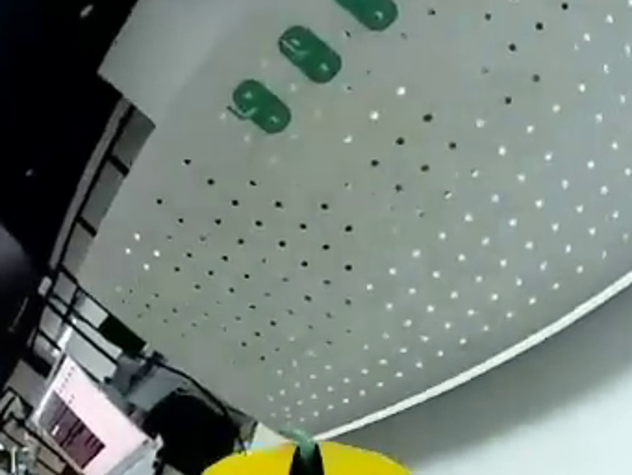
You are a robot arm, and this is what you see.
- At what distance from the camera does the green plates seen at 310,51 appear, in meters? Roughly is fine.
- Approx. 0.24 m
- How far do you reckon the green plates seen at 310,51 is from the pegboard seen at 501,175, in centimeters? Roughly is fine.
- Approx. 16 cm
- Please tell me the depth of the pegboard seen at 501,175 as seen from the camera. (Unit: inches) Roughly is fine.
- Approx. 10 in
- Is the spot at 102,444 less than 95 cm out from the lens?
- Yes
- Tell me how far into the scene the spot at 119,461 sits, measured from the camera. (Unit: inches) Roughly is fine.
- Approx. 25 in
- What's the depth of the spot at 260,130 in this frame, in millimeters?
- Approx. 276 mm
